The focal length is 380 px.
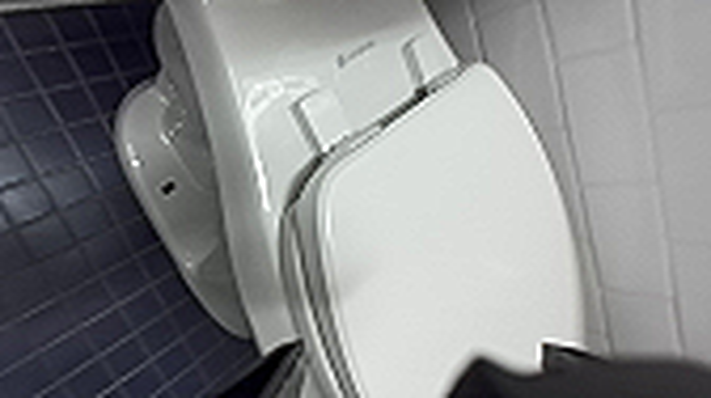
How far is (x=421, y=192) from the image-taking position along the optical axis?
33.7cm

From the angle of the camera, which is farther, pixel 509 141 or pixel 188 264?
pixel 188 264

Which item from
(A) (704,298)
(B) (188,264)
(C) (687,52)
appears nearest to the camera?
(C) (687,52)

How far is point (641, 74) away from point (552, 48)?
0.321 ft

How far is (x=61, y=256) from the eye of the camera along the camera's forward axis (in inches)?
20.43

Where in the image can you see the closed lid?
[446,230]

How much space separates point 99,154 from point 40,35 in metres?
0.168

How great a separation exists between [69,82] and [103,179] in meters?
0.141

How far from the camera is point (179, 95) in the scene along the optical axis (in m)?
0.527

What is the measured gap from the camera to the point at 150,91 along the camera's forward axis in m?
0.568

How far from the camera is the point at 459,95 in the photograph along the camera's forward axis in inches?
15.03

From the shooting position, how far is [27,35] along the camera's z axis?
1.638 ft

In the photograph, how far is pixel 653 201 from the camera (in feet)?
1.498

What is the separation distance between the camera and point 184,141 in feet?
1.909

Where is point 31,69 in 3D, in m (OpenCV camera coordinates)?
(-0.425, -0.187, 0.502)

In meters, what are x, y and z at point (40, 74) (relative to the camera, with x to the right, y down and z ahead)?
(-0.418, -0.183, 0.508)

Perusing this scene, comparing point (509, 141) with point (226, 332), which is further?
point (226, 332)

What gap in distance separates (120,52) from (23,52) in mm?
115
